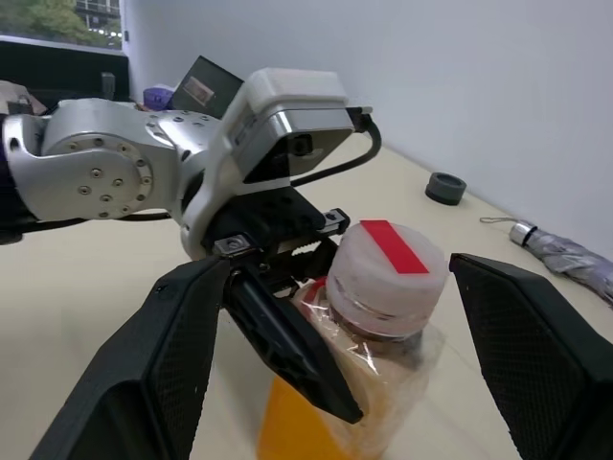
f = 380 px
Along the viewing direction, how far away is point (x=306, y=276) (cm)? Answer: 20.3 cm
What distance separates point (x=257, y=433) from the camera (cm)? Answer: 25.0 cm
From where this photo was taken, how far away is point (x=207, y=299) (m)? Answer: 0.086 m
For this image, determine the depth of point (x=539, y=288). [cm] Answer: 7.5 cm
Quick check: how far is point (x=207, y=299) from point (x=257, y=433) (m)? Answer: 0.204 m
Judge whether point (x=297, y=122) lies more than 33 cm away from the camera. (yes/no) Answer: no
